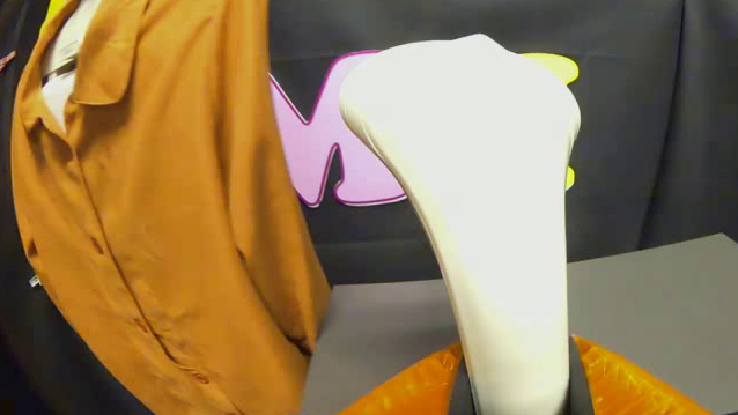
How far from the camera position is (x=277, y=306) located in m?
0.32

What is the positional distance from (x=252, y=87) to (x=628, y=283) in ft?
1.36

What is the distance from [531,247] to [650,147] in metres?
0.84

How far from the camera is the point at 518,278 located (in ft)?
0.33

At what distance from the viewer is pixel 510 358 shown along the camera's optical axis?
101 millimetres

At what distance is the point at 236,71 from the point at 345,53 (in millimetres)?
430

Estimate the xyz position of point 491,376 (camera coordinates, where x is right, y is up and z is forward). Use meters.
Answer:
(0.033, -0.061, 0.104)

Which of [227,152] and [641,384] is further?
[227,152]

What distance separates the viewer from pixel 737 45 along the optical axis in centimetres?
43.7

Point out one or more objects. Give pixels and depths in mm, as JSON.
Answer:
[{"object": "cream plastic garment steamer", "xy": [479, 215], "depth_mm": 105}]

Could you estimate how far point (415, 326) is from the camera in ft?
1.17

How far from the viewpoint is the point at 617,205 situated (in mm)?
750

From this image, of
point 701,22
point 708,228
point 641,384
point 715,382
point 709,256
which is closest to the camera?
point 641,384

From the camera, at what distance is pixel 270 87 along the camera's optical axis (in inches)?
11.12

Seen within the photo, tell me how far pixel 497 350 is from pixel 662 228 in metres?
0.93

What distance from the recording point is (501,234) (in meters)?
0.10

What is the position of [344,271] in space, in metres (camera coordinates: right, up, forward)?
(-0.059, -0.151, 0.800)

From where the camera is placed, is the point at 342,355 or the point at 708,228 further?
the point at 708,228
